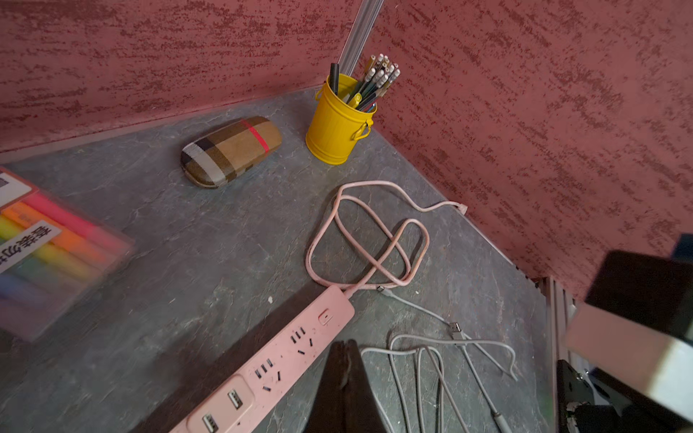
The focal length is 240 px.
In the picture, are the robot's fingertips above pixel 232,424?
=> yes
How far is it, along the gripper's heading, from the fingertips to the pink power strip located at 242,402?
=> approx. 3.7 cm
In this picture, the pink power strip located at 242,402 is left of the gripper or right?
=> left
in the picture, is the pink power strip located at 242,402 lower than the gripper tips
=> yes
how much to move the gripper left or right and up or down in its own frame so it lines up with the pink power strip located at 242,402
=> 7.3 cm to the left / 10.3 cm down
